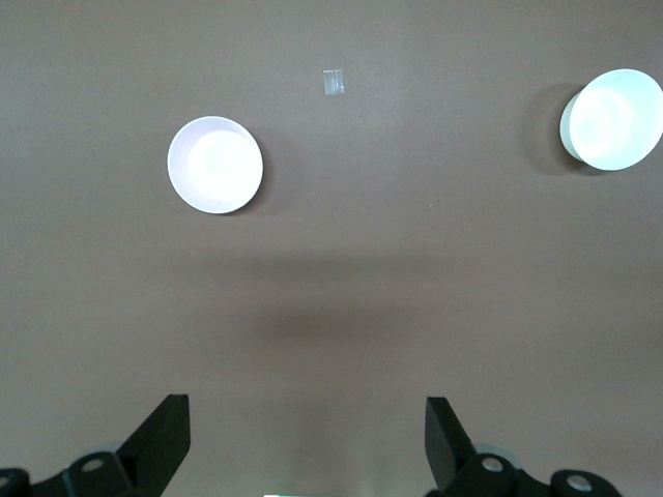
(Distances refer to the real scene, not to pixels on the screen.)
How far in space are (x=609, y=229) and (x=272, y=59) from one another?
0.517m

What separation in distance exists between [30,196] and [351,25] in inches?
19.48

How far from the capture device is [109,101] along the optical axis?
527mm

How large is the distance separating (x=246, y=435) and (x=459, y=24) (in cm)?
66.7

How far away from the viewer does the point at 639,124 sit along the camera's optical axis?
525 mm

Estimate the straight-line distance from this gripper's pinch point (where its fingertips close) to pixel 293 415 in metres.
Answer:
0.506

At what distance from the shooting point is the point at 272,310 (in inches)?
23.22

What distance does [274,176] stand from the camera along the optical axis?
1.799ft

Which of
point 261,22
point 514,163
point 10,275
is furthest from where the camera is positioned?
point 10,275

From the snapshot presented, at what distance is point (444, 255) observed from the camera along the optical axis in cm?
57.0

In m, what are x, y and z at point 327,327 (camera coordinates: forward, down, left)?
(0.595, 0.111, 0.010)

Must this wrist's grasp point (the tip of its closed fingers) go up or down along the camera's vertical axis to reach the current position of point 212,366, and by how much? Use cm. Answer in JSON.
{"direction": "down", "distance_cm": 11.0}

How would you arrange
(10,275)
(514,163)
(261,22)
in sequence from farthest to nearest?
1. (10,275)
2. (514,163)
3. (261,22)

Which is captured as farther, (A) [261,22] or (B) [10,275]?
(B) [10,275]

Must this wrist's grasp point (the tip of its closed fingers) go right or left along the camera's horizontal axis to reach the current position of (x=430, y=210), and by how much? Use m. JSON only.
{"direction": "right", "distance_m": 0.143}

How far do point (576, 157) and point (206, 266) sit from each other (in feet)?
1.750

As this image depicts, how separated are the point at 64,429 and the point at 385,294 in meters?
0.555

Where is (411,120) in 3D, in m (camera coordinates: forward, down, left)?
(0.531, -0.175, -0.102)

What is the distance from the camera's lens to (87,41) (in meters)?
0.511

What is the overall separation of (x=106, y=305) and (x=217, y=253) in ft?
0.617

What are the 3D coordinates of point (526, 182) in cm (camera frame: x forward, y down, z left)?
(54.8, -9.6, -26.3)

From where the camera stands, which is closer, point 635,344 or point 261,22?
point 261,22

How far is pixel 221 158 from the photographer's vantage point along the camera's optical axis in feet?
1.773

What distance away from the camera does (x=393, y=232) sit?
56.4cm

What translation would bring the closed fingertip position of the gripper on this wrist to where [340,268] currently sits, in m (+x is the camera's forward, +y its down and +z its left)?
(0.412, -0.040, -0.018)

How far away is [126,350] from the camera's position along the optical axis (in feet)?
1.985
